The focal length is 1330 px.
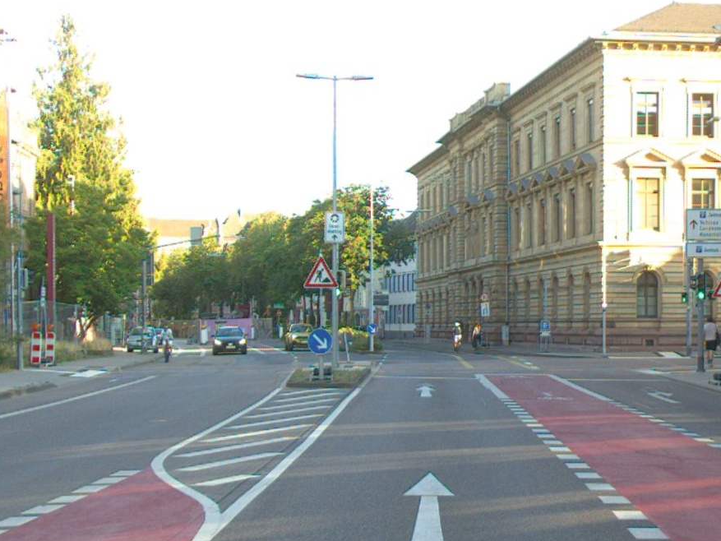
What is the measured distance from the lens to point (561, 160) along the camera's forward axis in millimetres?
78464

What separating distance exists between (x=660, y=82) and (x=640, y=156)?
405cm

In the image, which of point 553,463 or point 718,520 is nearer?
point 718,520

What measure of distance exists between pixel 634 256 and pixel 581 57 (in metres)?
11.8

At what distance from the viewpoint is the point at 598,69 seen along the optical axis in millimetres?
73272

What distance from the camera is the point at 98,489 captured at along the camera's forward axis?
12.4 metres

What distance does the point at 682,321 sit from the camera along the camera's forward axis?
71504 millimetres

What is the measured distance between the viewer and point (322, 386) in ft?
97.1

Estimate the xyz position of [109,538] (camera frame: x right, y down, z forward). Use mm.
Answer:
(-1721, 1769, 9308)

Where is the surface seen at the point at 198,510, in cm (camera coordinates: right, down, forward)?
(-127, 180, 1058)

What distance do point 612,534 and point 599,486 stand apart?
2852 millimetres

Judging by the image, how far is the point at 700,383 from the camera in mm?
33192

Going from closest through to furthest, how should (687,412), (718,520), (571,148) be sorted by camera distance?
1. (718,520)
2. (687,412)
3. (571,148)

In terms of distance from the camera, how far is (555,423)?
19.6 m

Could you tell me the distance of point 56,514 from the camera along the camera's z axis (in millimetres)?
10781

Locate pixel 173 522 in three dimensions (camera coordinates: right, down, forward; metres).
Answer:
(-1.39, 1.80, 10.07)

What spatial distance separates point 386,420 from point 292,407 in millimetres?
3572

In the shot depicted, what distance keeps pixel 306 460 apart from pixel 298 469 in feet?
2.92

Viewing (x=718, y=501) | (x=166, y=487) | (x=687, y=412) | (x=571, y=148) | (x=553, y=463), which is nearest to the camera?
(x=718, y=501)

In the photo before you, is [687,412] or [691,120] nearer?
[687,412]

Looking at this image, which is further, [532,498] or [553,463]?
[553,463]

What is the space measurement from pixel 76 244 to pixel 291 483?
5195cm

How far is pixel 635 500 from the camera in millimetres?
11214
